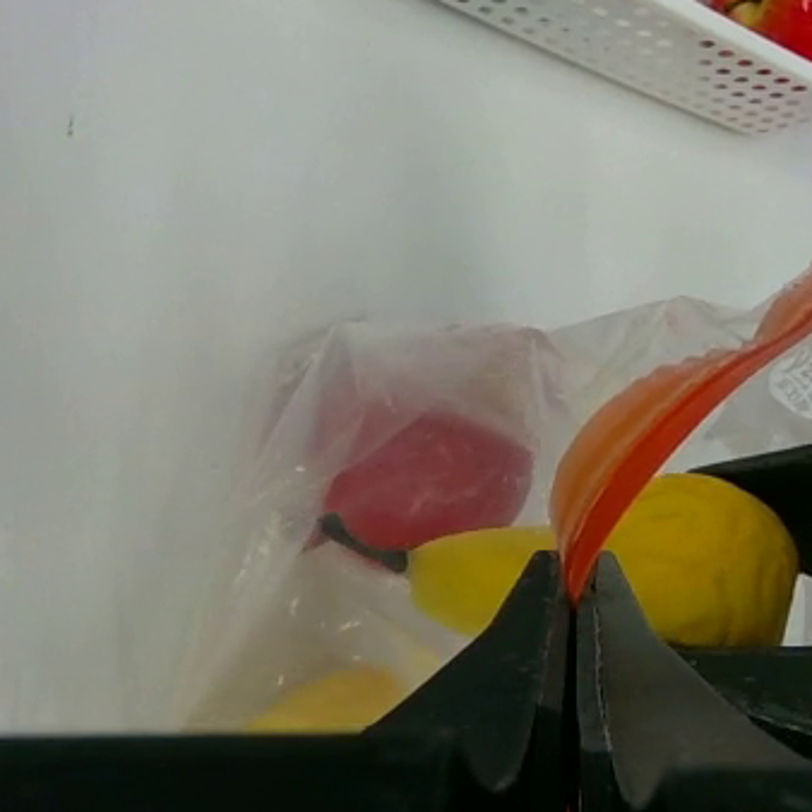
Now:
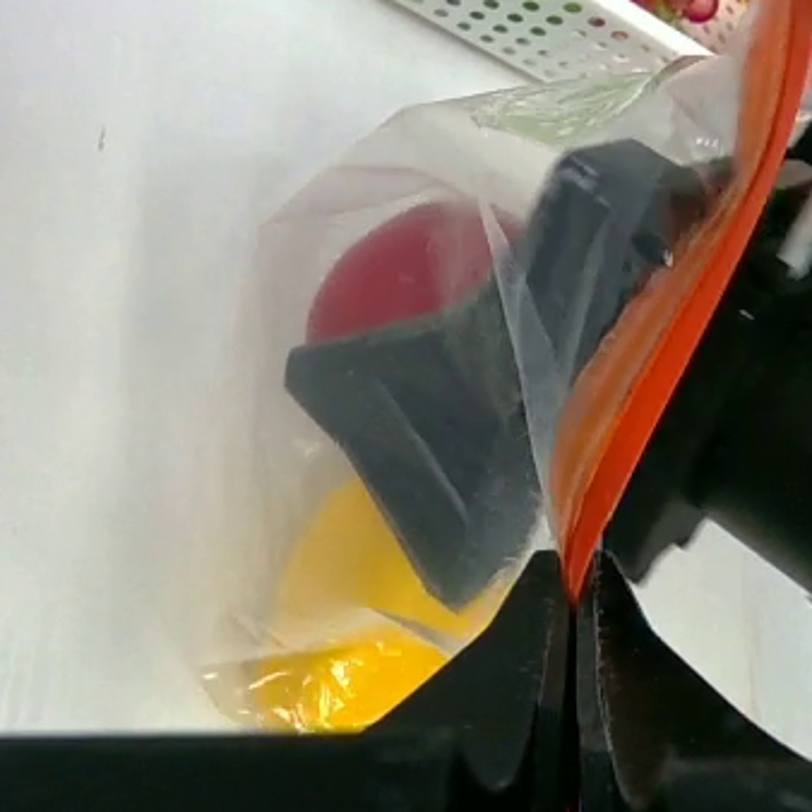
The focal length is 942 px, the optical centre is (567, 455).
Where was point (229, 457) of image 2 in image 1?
[219, 440]
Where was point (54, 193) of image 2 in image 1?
[27, 184]
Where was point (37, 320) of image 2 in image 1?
[17, 313]
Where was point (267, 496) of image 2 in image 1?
[260, 477]
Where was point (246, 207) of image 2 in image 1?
[223, 188]
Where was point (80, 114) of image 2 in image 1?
[49, 102]
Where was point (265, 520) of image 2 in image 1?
[259, 501]
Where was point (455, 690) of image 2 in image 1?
on the gripper
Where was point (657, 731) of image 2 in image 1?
on the gripper
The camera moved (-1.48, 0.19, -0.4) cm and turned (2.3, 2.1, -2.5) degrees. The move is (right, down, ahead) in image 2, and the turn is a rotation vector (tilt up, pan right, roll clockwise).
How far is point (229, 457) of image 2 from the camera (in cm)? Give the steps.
Same point in image 1: (219, 440)
Lens distortion: small
Without the rotation = (219, 440) rotated by (-2.3, -2.1, 2.5) degrees = (179, 462)
Disparity in x = 179 - 229 = -50 px
Pixels from centre = 179 - 567 = -388 px
Depth = (focal length · move right - pixels from centre · move ahead) / disparity = (942 · (-1.48) - (-388) · (-0.4)) / (-50) = (-1394.16 - 155.2) / (-50) = -1549.36 / (-50) = 31.0 cm
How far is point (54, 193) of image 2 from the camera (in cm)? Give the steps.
Same point in image 1: (27, 184)
Lens distortion: small
Without the rotation = (27, 184) rotated by (-2.3, -2.1, 2.5) degrees = (-2, 195)
Disparity in x = -2 - 54 = -56 px
Pixels from centre = -2 - 567 = -569 px
Depth = (focal length · move right - pixels from centre · move ahead) / disparity = (942 · (-1.48) - (-569) · (-0.4)) / (-56) = (-1394.16 - 227.6) / (-56) = -1621.76 / (-56) = 29.0 cm
